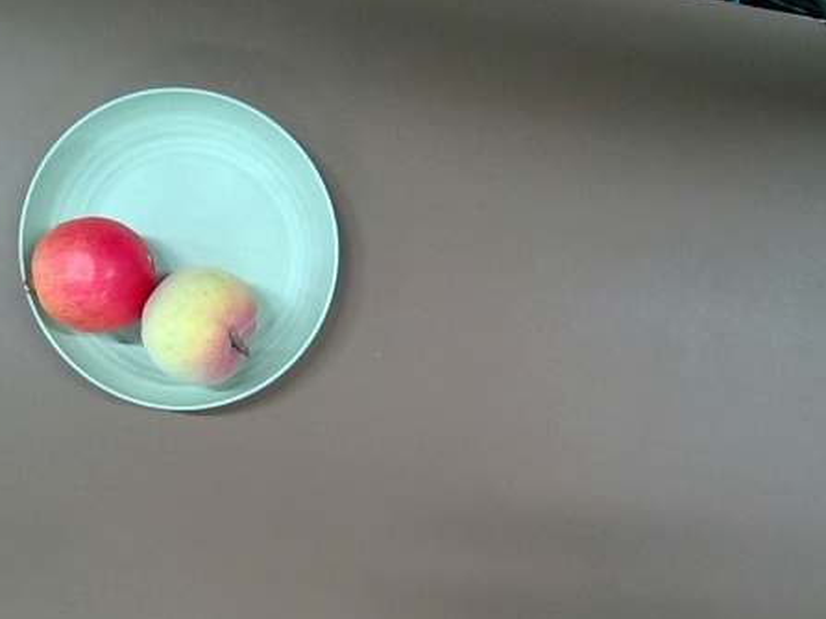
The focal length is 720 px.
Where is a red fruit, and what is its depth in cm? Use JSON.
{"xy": [93, 272], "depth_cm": 46.2}
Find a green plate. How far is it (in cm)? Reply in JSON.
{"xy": [193, 167], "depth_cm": 52.3}
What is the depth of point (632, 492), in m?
0.553
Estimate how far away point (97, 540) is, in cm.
54.5
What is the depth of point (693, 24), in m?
0.530
